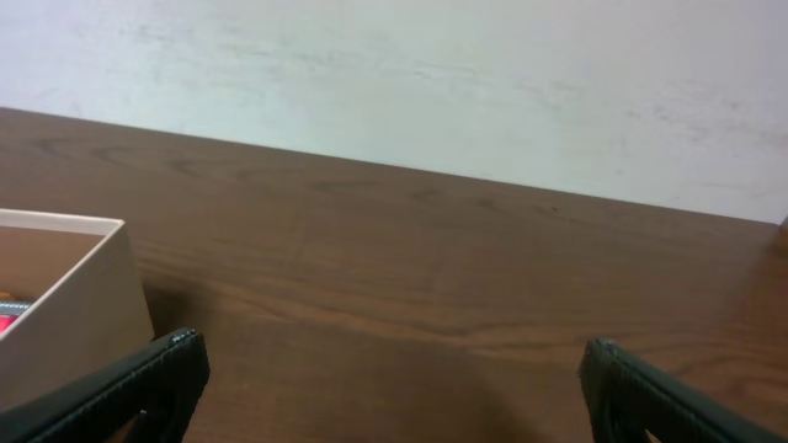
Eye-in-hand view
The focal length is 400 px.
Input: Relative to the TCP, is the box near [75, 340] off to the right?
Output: No.
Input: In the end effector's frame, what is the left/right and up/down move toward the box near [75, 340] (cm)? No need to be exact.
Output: Move 16 cm to the left and 7 cm down.
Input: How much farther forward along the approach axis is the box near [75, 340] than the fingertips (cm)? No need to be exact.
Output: That'd be 9 cm.
